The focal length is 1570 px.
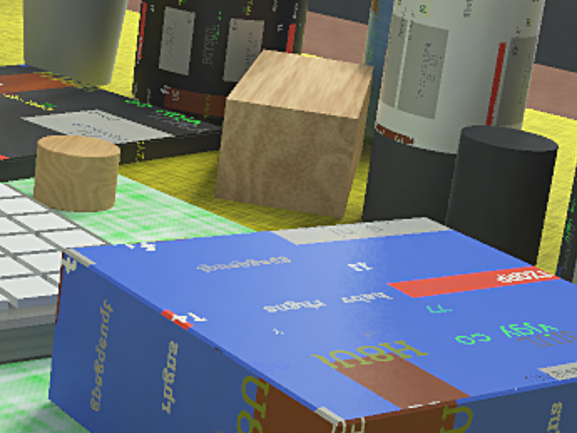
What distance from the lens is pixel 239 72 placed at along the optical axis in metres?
0.780

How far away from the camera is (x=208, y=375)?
0.373 metres

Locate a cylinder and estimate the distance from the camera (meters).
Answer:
(502,188), 0.589 meters

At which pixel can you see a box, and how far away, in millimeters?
(377, 395), 353 millimeters

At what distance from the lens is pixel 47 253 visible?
1.666 feet

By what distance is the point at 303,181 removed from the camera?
0.661m

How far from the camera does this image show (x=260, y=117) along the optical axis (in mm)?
656
